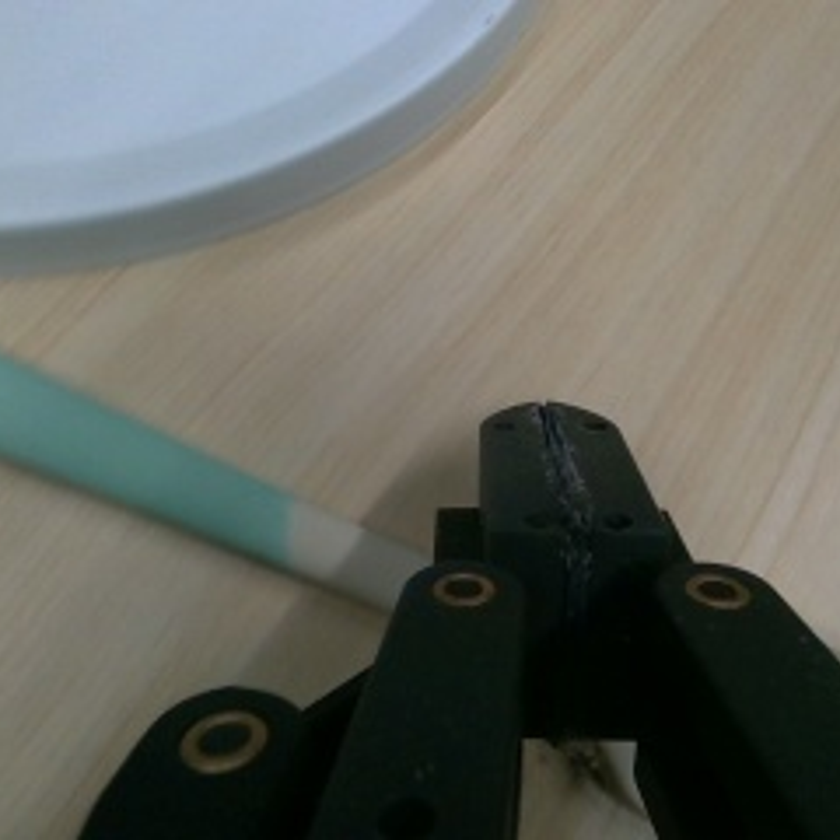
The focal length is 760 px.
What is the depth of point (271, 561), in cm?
10.8
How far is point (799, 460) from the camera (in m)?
0.122
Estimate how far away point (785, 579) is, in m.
0.115
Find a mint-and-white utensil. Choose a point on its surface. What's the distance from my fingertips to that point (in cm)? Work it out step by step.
Where the fingertips would meet: at (541, 470), depth: about 11.4 cm
Mint-and-white utensil: at (12, 411), depth: about 10.9 cm
Ahead = object depth - fingertip depth = 10.9 - 11.4 = -0.5 cm
Right of the fingertips: about -7.6 cm
Down from the fingertips: about -0.9 cm
Total distance = sqrt(ahead^2 + right^2 + down^2) = sqrt((-0.5)^2 + (-7.6)^2 + (-0.9)^2) = 7.7 cm
